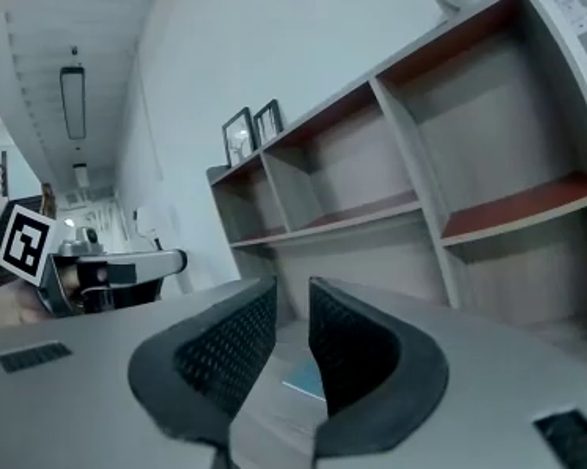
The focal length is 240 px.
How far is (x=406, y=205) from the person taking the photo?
1.144ft

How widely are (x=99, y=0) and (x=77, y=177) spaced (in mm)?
2946

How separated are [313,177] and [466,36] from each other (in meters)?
0.47

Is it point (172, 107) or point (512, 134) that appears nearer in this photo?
point (512, 134)

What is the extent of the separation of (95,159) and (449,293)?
464.7 centimetres

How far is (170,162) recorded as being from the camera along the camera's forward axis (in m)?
1.33

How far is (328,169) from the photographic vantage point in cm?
57.9

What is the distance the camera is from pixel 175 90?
104.9cm

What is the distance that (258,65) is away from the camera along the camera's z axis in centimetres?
60.4

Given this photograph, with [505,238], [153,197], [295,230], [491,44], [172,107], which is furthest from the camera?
[153,197]

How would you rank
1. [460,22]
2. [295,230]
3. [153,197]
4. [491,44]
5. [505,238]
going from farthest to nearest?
1. [153,197]
2. [295,230]
3. [505,238]
4. [491,44]
5. [460,22]

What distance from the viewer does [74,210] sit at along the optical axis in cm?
402.8

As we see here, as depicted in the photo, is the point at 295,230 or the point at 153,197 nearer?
the point at 295,230

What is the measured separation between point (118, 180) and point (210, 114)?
352.2cm

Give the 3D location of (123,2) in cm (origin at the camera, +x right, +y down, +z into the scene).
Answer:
(-130.4, -160.4, 96.7)

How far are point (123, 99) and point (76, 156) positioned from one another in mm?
1616

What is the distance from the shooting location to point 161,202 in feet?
5.61

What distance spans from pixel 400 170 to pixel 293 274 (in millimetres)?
501

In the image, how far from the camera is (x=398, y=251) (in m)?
0.53

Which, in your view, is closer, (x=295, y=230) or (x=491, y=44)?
(x=491, y=44)

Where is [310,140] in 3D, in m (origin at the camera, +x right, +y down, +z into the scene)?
(0.046, -0.241, 0.583)

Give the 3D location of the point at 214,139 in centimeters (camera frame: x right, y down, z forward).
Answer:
(-33.1, -38.3, 89.8)

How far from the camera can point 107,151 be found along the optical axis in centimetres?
305.9
